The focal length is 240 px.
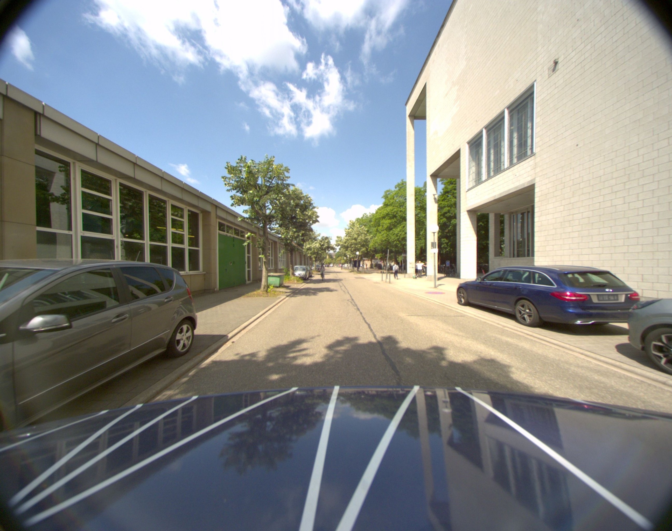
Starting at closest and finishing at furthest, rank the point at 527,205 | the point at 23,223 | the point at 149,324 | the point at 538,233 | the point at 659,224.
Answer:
the point at 149,324, the point at 23,223, the point at 659,224, the point at 538,233, the point at 527,205

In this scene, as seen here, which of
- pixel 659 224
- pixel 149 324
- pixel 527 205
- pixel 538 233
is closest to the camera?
pixel 149 324

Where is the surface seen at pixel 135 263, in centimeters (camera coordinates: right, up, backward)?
(-693, 15, -812)

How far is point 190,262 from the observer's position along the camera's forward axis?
38.8 ft

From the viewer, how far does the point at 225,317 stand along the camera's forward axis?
7434mm

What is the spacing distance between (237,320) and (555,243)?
11.4 meters

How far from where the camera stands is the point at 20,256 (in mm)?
4732

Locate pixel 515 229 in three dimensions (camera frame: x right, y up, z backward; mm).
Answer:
(11056, 2389, -14647)

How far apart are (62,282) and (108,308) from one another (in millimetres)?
488

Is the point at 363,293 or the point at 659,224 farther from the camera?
the point at 363,293

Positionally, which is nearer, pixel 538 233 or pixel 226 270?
pixel 538 233

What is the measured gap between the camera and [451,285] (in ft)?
57.0

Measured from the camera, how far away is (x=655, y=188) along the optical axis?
601 centimetres

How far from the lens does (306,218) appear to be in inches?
724

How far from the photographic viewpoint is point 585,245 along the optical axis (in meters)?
7.71

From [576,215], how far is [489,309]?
15.6 ft

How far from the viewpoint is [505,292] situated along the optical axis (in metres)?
6.40

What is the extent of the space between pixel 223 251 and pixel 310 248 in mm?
23150

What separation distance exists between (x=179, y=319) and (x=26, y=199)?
14.7 feet

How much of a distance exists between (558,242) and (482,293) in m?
4.27

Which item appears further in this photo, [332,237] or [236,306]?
[332,237]

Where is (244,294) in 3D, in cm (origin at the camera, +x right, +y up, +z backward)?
(-497, -142, -1258)

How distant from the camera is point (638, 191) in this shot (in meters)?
6.37
